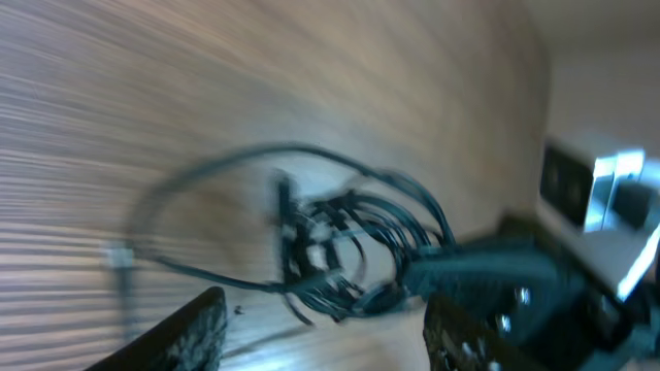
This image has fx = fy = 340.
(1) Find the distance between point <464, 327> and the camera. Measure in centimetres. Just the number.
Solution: 7.0
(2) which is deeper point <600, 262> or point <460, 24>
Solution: point <460, 24>
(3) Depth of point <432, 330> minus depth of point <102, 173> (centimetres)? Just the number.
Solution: -9.7
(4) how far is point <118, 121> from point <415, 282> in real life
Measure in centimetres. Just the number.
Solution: 19.3
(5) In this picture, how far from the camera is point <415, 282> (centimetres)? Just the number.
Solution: 19.1
